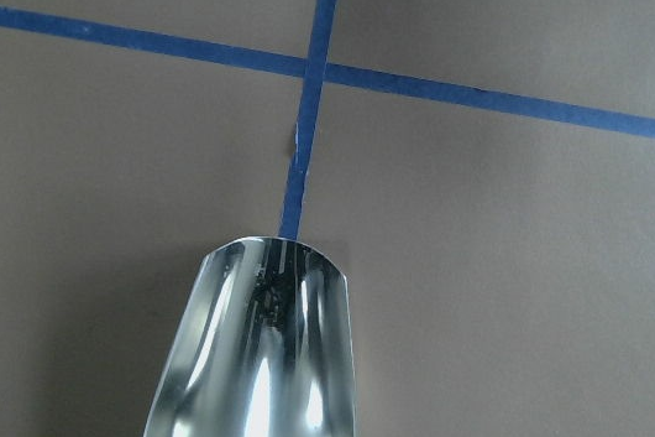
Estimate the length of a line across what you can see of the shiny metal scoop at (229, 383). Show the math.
Actual size ≈ 9.4 cm
Edge pixels: (160, 383), (352, 383)
Size in the image = 352 - 160 = 192 px
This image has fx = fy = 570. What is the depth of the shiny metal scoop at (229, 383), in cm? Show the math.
Distance = focal length · actual size / size in the image = 570 · 9.4 / 192 = 27.9 cm
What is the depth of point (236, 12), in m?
0.296
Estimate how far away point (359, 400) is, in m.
0.305
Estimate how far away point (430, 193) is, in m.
0.305
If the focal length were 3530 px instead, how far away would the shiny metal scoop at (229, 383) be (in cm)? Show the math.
Distance = focal length · actual size / size in the image = 3530 · 9.4 / 192 = 172.8 cm
